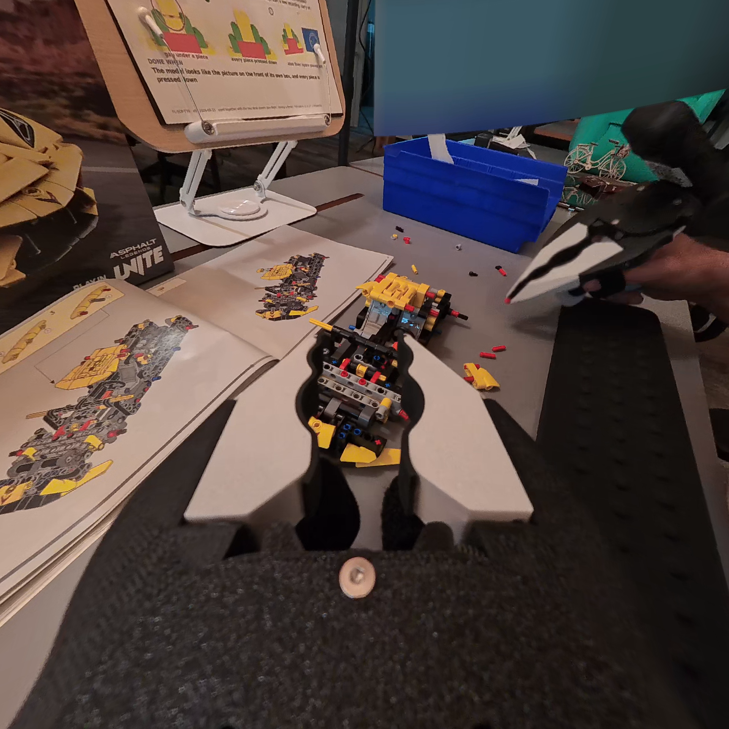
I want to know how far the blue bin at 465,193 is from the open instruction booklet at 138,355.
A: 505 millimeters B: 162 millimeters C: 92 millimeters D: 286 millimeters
A
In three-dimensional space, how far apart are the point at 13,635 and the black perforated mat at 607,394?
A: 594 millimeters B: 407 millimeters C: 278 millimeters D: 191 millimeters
B
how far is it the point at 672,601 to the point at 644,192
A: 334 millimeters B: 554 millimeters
A
